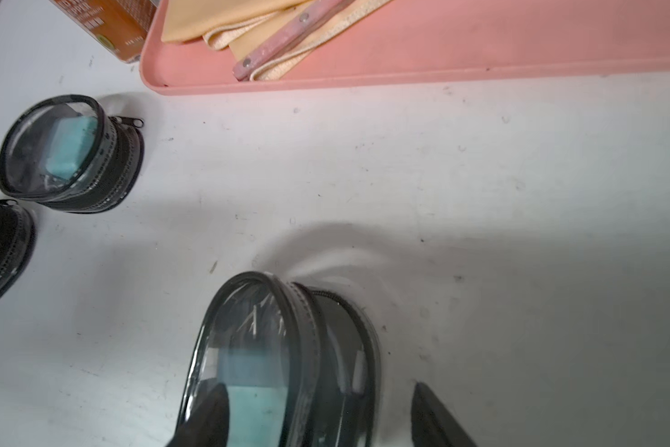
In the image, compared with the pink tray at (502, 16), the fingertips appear lower.
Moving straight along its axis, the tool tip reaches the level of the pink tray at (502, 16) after 5.2 inches.
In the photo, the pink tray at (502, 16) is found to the right of the gripper.
